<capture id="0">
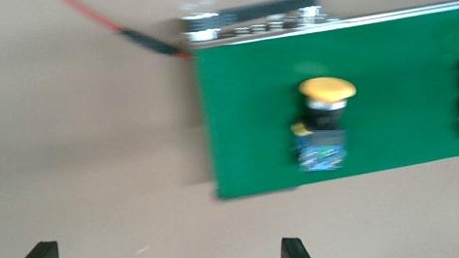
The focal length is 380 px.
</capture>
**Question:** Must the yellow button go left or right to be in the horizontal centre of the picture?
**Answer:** left

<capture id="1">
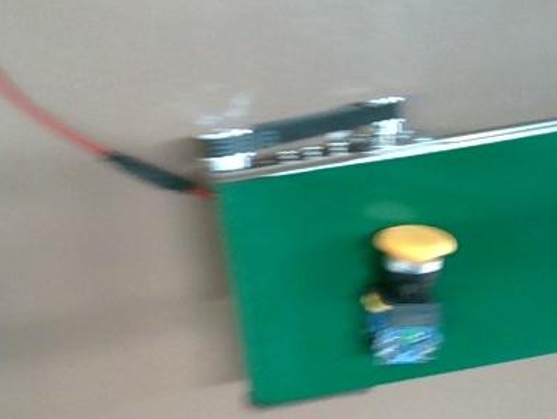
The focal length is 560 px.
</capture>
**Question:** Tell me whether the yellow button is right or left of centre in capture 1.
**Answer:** right

